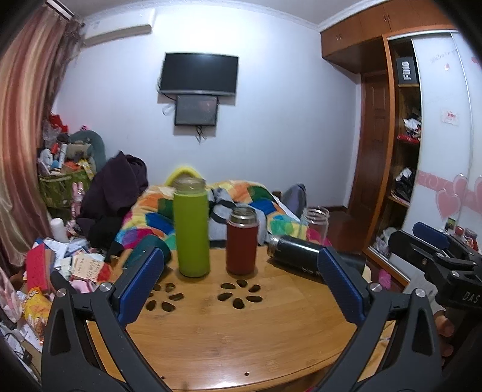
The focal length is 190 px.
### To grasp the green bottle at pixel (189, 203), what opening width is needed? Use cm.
Somewhere near 5.8 cm.

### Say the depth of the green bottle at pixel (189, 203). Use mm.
That's 287 mm.

